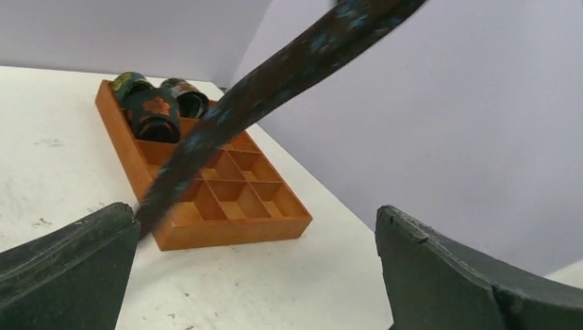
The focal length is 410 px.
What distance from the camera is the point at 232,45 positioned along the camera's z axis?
1027 millimetres

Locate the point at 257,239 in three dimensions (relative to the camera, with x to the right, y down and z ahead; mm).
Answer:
(-54, 114, 626)

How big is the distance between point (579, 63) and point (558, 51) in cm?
3.8

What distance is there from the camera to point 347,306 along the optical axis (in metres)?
0.626

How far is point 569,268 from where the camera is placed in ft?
1.657

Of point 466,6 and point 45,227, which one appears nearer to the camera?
point 45,227

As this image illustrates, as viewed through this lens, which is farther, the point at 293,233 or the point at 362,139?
the point at 362,139

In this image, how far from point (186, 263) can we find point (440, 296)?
473 millimetres

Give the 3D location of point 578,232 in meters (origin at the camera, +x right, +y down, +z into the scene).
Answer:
(0.487, 0.115, 0.716)

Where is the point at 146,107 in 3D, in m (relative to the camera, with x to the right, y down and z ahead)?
(-0.218, -0.086, 0.602)

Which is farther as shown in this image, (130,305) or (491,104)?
(491,104)

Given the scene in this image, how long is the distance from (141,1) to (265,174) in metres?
0.408

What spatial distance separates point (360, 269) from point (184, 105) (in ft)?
1.419

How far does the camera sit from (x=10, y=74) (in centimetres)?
63.6

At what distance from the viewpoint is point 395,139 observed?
2.866ft

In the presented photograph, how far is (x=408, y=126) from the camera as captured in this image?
85.7 cm

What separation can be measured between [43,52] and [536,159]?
88.8 centimetres

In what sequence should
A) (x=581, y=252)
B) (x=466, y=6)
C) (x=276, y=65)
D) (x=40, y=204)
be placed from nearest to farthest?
(x=276, y=65) < (x=40, y=204) < (x=581, y=252) < (x=466, y=6)

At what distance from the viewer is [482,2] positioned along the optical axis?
2.505ft

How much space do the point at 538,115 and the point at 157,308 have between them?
0.691 m

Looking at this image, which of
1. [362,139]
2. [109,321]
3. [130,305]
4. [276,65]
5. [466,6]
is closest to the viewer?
[109,321]

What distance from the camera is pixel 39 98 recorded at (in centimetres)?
62.9

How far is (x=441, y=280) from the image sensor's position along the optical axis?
93 millimetres
